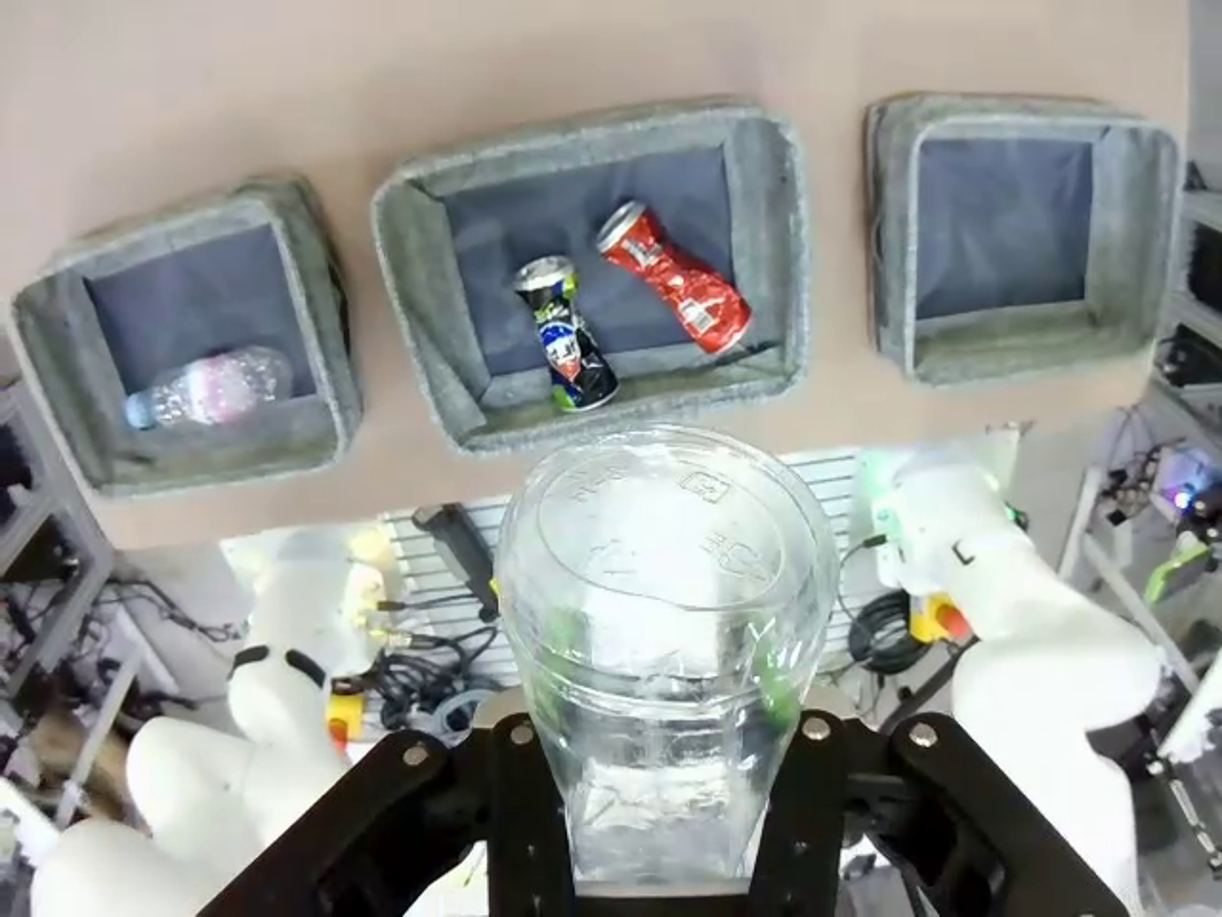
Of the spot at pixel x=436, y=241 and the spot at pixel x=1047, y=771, the spot at pixel x=1047, y=771 is higher.
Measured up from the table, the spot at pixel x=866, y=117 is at 0 mm.
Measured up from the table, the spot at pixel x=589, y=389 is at 56 mm.
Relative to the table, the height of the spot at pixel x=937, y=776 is 481 mm.
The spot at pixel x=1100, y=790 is 336 mm above the table.
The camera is 527 mm above the table.
